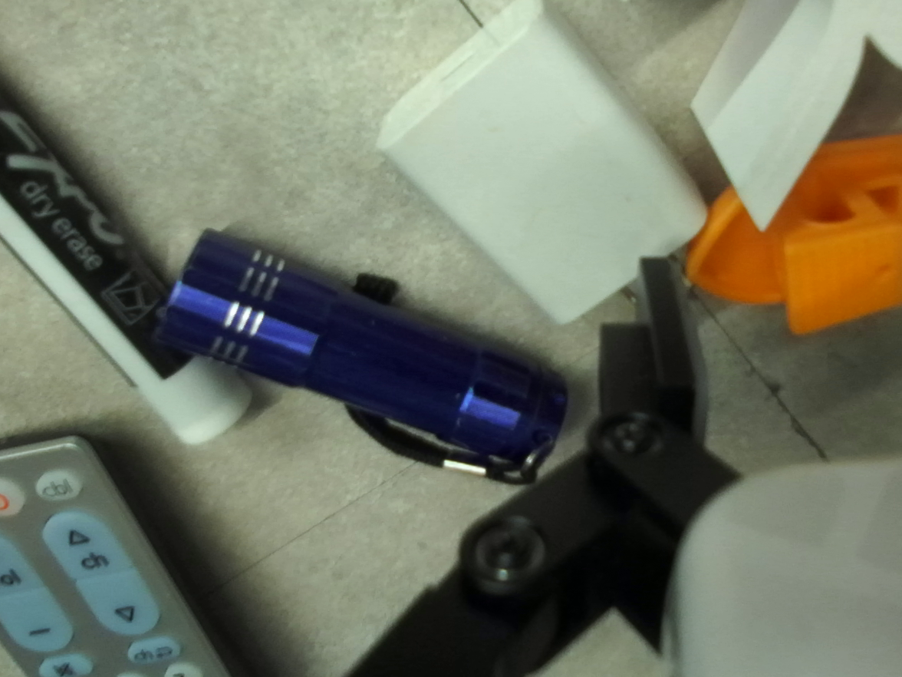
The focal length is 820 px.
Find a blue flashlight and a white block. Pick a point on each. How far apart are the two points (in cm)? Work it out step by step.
Blue flashlight: pixel (257, 312), depth ≈ 16.1 cm
White block: pixel (518, 137), depth ≈ 14.5 cm
Offset in the image plane ≈ 6.1 cm
Depth offset = 16.1 - 14.5 = 1.6 cm
Distance = √(offset in the image plane² + depth offset²) = √(6.1² + 1.6²) = 6.3 cm
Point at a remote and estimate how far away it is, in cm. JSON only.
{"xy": [17, 514], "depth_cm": 19.0}
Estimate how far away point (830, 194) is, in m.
0.160
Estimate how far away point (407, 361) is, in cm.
17.4
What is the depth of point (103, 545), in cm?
19.6
